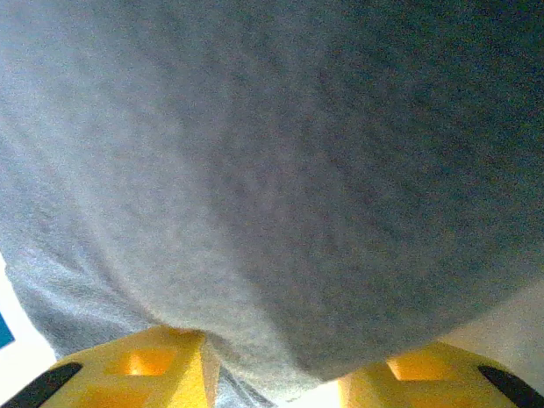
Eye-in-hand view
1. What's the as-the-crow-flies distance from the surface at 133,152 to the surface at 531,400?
The segment joining the surface at 133,152 and the surface at 531,400 has a length of 8.2 cm.
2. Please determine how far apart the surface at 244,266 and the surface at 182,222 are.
The surface at 182,222 lies at a distance from the surface at 244,266 of about 1.5 cm.
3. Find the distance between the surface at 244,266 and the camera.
The distance between the lens and the surface at 244,266 is 6.7 cm.
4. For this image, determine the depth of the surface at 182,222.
The camera's distance to the surface at 182,222 comes out to 7.0 cm.
